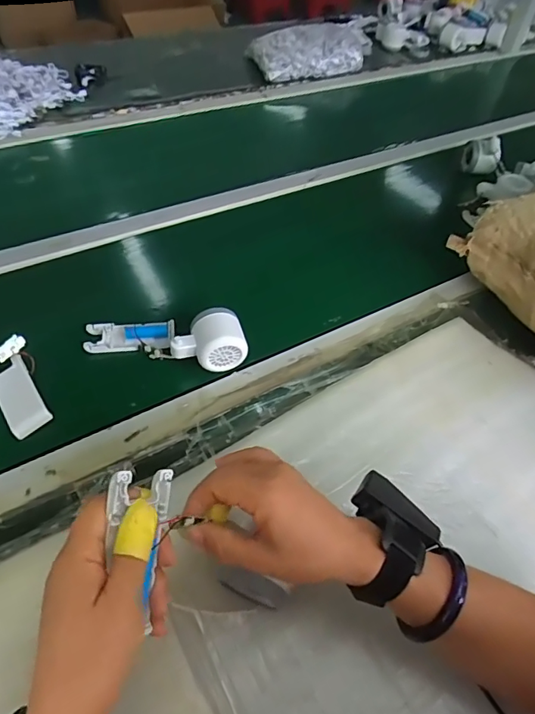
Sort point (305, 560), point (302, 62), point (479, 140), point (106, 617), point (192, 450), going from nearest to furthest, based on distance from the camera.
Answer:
point (106, 617)
point (305, 560)
point (192, 450)
point (479, 140)
point (302, 62)

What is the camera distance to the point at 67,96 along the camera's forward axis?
95.0 centimetres

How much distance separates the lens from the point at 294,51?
1.084 m

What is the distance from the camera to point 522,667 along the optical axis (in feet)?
1.048

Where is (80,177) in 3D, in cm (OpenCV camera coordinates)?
(-34.7, -33.2, 85.1)

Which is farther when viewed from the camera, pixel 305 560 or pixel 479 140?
pixel 479 140

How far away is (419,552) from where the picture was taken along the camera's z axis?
1.078 ft

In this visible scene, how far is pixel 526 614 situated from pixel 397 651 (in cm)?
10.5

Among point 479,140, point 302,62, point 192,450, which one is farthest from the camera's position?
point 302,62

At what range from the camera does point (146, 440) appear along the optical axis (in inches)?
18.73

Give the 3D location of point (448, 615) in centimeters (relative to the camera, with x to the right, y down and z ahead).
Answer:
(12.9, 18.5, 32.9)

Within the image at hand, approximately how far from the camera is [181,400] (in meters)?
0.513

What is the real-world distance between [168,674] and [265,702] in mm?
76

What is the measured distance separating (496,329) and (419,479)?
0.270 meters

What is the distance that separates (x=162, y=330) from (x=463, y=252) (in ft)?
1.331

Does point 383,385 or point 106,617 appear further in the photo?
point 383,385

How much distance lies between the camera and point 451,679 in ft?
1.173

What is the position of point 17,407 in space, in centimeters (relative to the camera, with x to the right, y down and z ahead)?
(-26.1, 5.3, 48.0)

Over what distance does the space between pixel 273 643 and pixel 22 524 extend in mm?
244

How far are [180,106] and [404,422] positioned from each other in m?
0.842

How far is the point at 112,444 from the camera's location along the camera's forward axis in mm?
470

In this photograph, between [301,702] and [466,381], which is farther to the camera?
[466,381]

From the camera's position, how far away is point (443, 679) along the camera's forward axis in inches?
14.14
